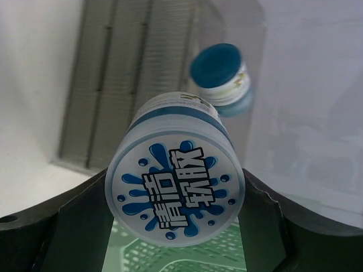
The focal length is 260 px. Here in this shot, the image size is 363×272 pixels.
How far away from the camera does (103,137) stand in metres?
0.28

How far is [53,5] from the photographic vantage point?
29.2 centimetres

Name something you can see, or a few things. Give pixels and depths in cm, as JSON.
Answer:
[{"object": "round blue-and-white jar", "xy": [176, 181], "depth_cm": 11.1}]

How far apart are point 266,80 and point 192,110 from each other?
0.928 feet

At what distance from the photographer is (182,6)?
23.7 cm

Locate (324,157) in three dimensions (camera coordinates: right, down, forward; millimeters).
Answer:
(186, 28, 334)

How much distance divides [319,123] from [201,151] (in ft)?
0.95

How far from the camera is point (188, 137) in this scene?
0.346 feet

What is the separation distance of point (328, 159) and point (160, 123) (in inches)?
11.70

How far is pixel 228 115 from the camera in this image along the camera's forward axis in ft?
1.12

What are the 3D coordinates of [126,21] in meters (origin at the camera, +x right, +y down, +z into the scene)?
(-0.057, -0.118, 0.275)

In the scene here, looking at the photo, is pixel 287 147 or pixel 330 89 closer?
pixel 330 89

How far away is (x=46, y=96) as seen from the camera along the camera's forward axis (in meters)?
0.30

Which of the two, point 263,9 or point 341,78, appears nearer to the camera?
point 341,78

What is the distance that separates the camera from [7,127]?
26.6cm

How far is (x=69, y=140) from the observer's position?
30.6cm

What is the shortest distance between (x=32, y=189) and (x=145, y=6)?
232mm
